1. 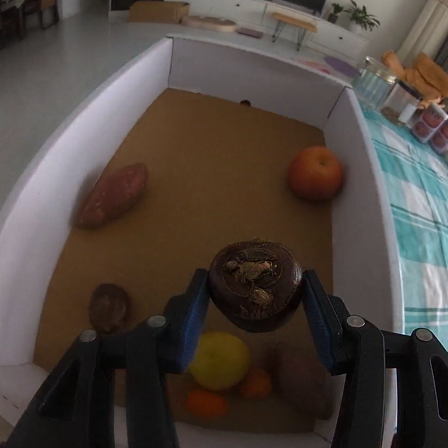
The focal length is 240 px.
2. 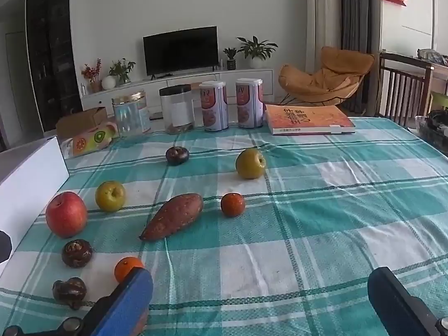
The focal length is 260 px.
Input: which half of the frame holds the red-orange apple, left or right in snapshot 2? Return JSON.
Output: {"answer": "left"}
